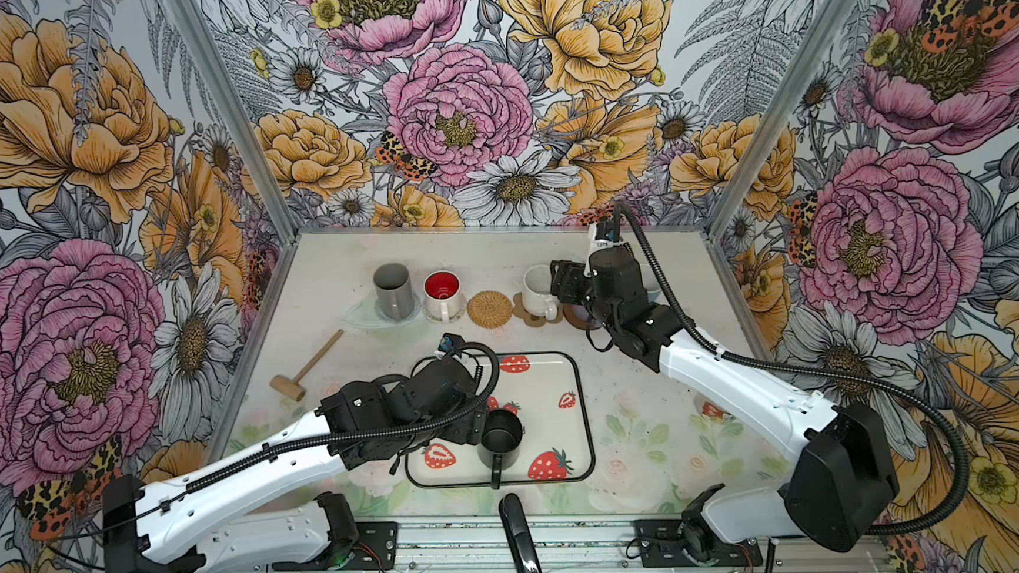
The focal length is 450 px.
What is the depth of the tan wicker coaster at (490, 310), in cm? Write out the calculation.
Opposite edges: (474, 294), (505, 325)
True size ≈ 10.8 cm
Apparent size = √((505 − 474)² + (325 − 294)²) = 44 px
Depth = focal length × true size / apparent size = 450 × 10.8 / 44 = 110.5 cm
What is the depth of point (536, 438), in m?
0.854
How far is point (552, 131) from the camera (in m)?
1.058
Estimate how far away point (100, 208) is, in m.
0.659
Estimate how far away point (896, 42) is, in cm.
73.6
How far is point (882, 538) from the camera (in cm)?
75.6
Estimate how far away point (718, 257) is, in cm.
125.8
